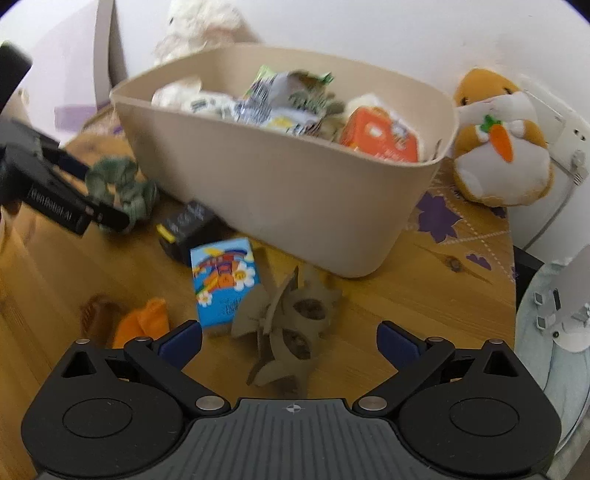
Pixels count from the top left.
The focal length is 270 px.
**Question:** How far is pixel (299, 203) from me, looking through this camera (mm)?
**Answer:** 162

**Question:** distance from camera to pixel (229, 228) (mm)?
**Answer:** 238

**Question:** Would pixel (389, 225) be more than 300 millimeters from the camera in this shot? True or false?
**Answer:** false

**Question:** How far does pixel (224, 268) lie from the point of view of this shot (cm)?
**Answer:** 19.3

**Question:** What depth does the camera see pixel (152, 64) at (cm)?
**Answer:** 44.3

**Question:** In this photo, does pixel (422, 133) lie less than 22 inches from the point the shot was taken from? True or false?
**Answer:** true

